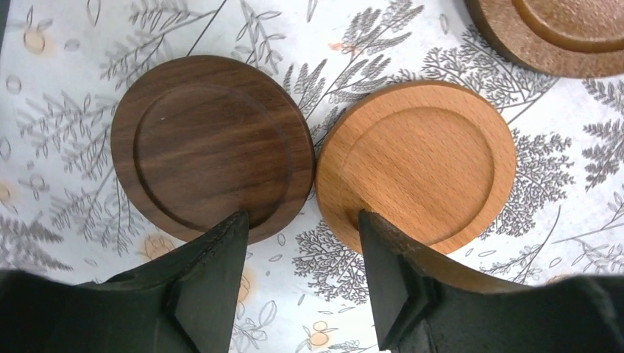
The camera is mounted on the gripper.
distance the point at [126, 83] and the point at [305, 199]
Answer in m.
Answer: 0.091 m
How far would I have to move to get from the point at [346, 301] to the point at [23, 176] in a straight line (m)?
Answer: 0.175 m
In this image, is the point at [346, 301] over 0.3 m away from the camera?
Answer: No
Is it more than 0.21 m from the camera to the point at [41, 182]?
Answer: No
Of the point at [332, 22] and the point at [23, 176], which is a longer way from the camera?
Answer: The point at [23, 176]
Which object lies further away from the lens, the point at [285, 226] or the point at [126, 83]?
Answer: The point at [285, 226]
